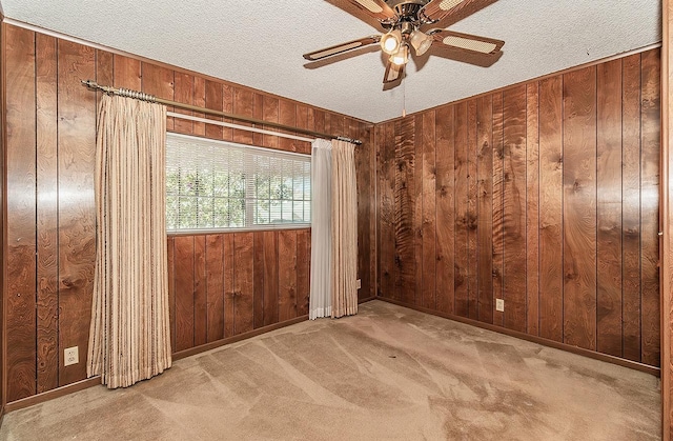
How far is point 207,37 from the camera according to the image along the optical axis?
7.30 ft

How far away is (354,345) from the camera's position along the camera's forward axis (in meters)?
2.92

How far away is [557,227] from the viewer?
282cm

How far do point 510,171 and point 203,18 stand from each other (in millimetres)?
2901

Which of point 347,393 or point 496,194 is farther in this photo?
point 496,194

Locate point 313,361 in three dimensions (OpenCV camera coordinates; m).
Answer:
(-0.19, 1.17, 2.62)

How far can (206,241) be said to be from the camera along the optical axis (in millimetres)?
2824

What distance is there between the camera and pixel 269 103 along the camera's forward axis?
3242mm

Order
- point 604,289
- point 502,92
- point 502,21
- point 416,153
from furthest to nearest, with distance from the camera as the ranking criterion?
point 416,153
point 502,92
point 604,289
point 502,21

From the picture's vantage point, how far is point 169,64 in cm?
260

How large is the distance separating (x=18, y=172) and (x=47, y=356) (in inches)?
48.3

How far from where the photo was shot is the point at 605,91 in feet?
8.39

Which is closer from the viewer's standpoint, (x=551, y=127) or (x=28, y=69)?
(x=28, y=69)

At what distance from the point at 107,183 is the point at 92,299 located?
33.0 inches

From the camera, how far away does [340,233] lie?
12.0ft

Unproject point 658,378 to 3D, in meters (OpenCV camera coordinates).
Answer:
(2.35, 1.15, 2.30)

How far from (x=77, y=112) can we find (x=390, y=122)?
3275mm

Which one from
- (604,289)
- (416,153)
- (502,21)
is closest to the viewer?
(502,21)

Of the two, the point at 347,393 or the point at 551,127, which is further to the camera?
the point at 551,127

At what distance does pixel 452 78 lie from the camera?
289cm

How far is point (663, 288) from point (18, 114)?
3561 millimetres

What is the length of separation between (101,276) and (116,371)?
67 centimetres

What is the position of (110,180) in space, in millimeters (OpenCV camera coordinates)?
(-1600, -283, 2234)
